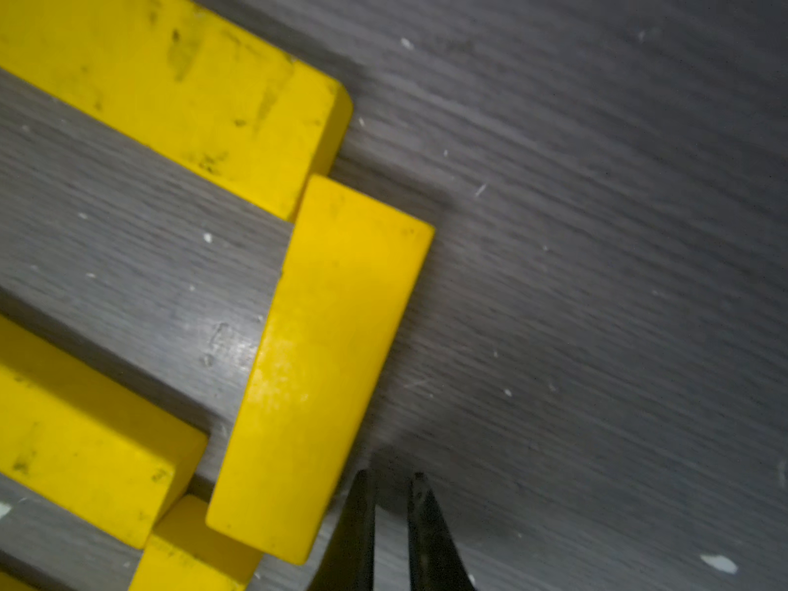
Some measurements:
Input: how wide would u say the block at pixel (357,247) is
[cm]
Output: Roughly 2.9 cm.
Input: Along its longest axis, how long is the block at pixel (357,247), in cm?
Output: About 9.1 cm, I think.
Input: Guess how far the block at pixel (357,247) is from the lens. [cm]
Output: The camera is 7.4 cm from the block at pixel (357,247).
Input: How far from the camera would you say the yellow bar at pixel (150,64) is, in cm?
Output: It's 7.0 cm away.
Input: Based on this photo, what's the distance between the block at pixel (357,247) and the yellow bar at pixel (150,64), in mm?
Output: roughly 56 mm
